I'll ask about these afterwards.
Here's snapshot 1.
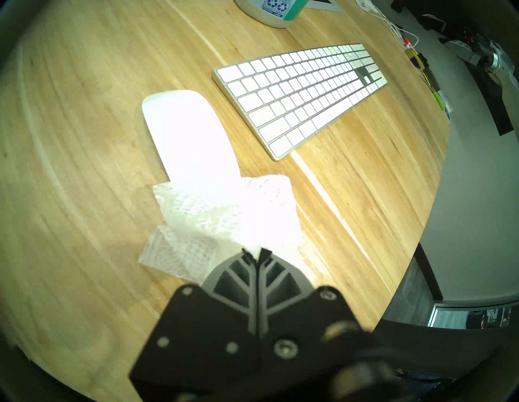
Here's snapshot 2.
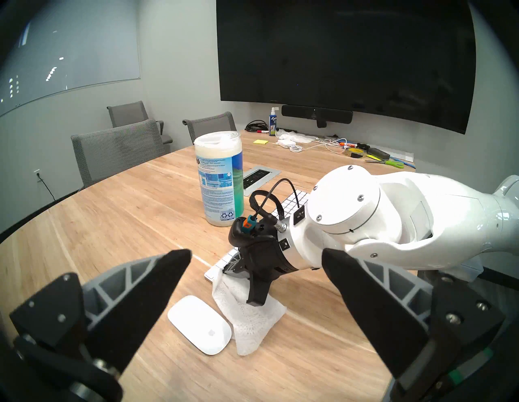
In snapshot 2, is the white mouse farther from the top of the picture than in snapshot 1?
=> yes
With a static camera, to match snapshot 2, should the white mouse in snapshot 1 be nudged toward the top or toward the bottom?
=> toward the bottom
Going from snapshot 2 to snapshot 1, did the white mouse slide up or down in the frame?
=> up
